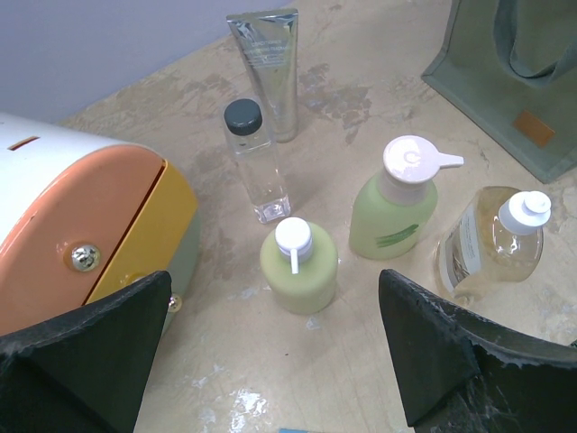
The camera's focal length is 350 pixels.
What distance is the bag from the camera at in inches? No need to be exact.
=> About 15 inches.
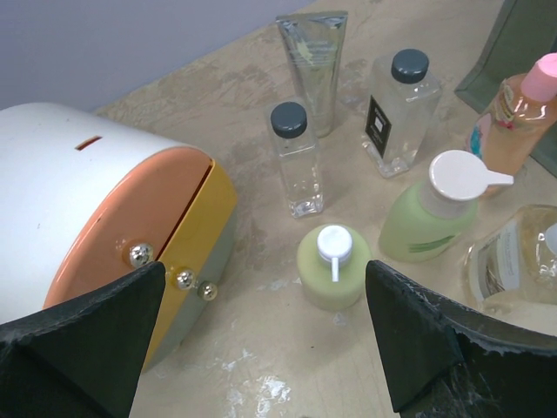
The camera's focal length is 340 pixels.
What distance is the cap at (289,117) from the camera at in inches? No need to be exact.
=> About 13 inches.
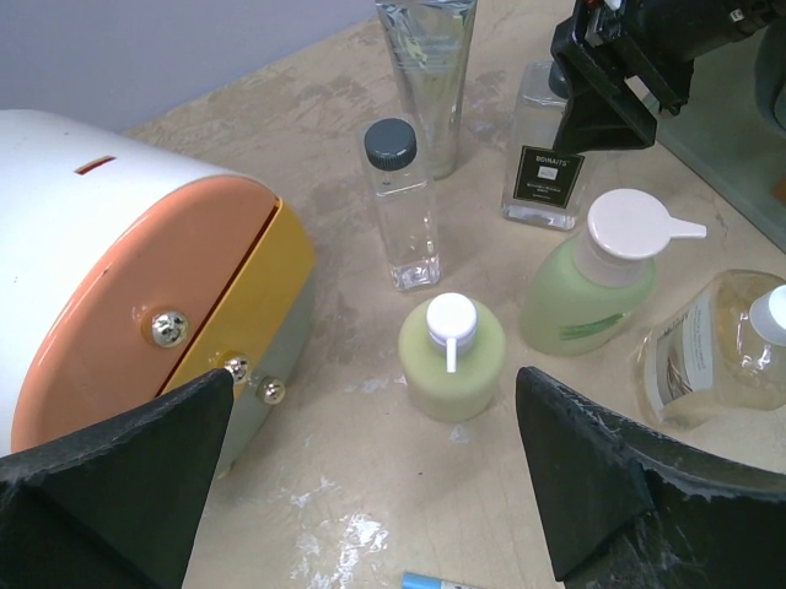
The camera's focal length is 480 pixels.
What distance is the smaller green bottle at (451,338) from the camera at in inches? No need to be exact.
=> About 11 inches.
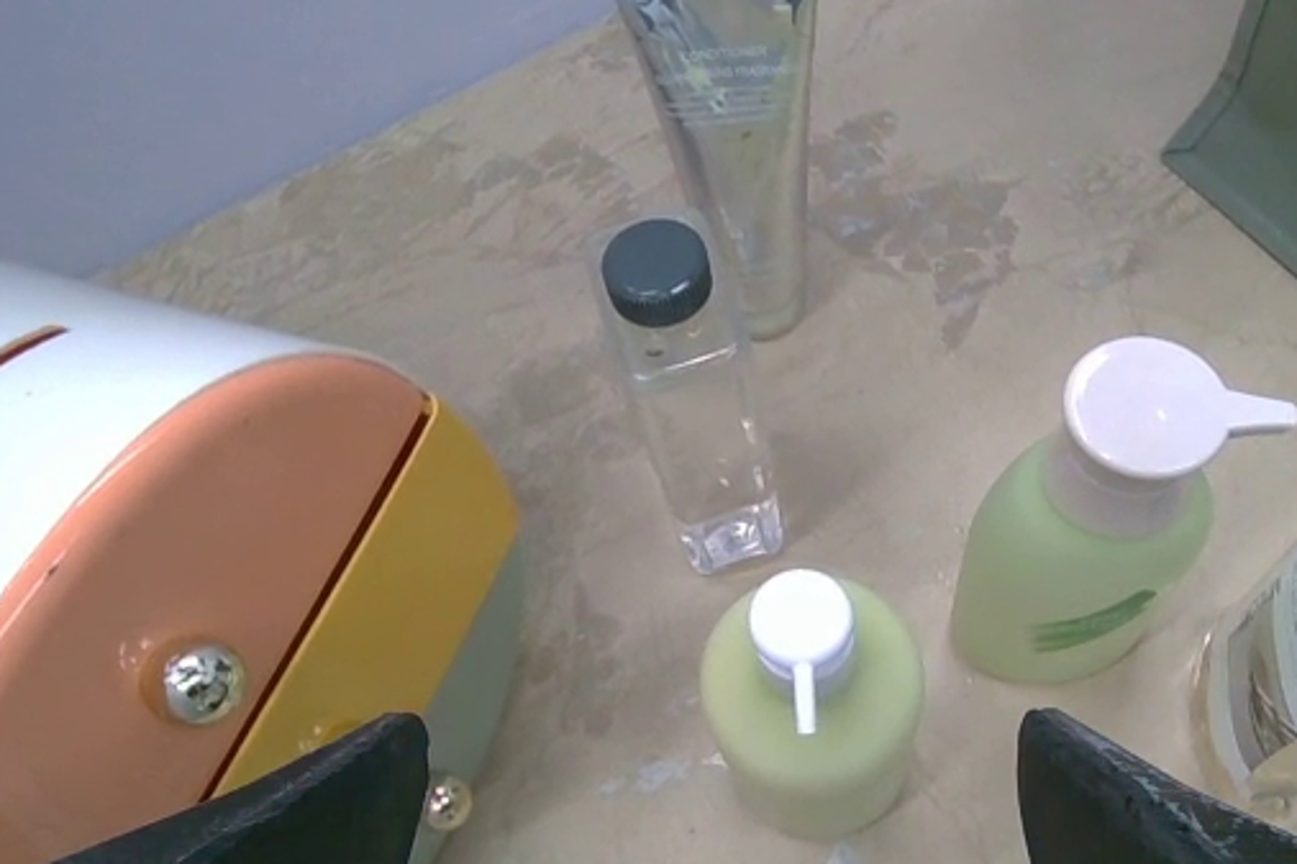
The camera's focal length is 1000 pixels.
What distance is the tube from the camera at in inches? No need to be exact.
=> About 15 inches.
